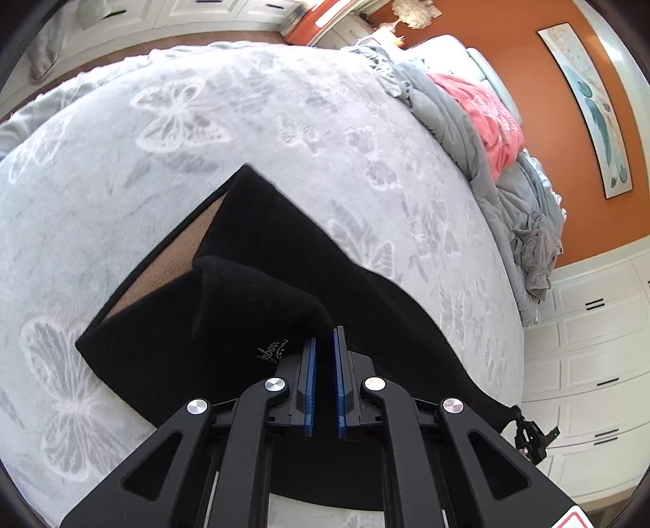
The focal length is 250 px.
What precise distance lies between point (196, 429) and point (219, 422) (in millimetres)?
11

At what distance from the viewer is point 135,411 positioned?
0.106 m

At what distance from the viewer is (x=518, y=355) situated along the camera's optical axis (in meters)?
0.933

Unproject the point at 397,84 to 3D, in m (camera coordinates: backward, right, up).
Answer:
(-0.556, 0.206, 0.548)

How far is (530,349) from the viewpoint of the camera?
5.043 ft

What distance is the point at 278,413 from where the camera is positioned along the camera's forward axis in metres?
0.066

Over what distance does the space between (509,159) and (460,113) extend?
429mm

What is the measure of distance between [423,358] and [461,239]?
17.24 inches

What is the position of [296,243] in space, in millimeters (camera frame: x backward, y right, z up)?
(-204, -24, 25)

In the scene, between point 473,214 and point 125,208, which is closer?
point 125,208

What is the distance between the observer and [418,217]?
0.411 m

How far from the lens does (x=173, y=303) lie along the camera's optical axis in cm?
13.5

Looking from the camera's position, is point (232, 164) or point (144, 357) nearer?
point (144, 357)

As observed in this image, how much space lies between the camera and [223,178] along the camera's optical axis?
0.187m

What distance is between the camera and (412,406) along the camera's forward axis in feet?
0.210

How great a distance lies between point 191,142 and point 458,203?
69.6cm

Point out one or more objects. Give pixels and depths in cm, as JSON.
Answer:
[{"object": "bed", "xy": [284, 122], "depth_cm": 25.0}, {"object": "black pants", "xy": [252, 309], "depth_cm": 10.9}]

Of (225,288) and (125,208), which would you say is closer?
(225,288)
